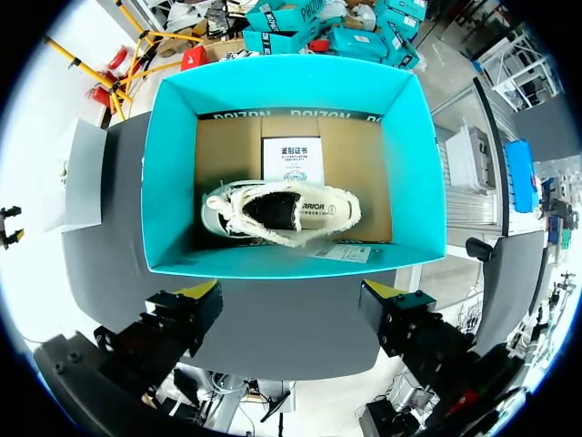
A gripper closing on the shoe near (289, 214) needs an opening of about 8.0 centimeters.
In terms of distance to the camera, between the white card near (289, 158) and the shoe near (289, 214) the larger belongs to the white card.
